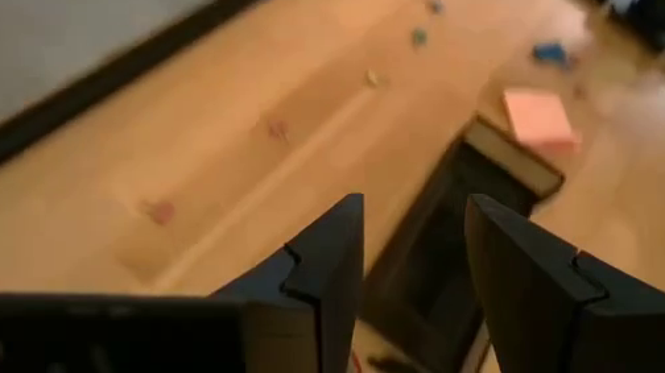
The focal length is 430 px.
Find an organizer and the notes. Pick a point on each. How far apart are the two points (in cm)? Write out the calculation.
Organizer: at (454, 229), depth ≈ 39.9 cm
Notes: at (540, 117), depth ≈ 48.2 cm
Difference across the image ≈ 15.8 cm
Depth difference = 48.2 − 39.9 = 8.3 cm
Distance = √(difference across the image² + depth difference²) = √(15.8² + 8.3²) = 17.8 cm
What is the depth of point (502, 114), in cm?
48.2
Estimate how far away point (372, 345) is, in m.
0.334
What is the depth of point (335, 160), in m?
0.400
